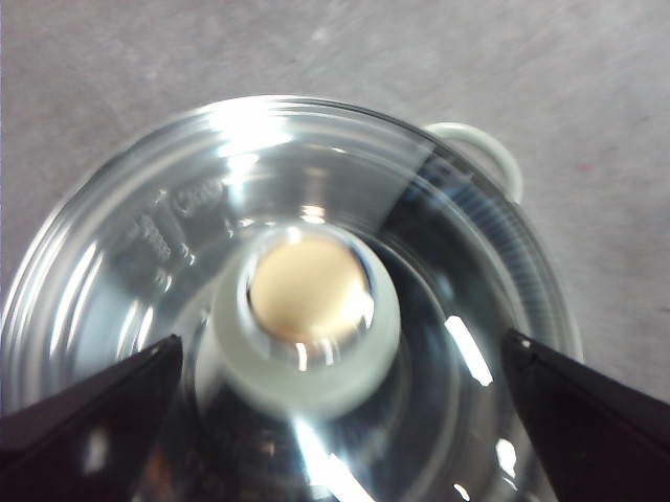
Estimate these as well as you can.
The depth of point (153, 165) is 9.3 inches.
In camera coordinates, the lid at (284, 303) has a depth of 6.3 inches.
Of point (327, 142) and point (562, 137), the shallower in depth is point (327, 142).
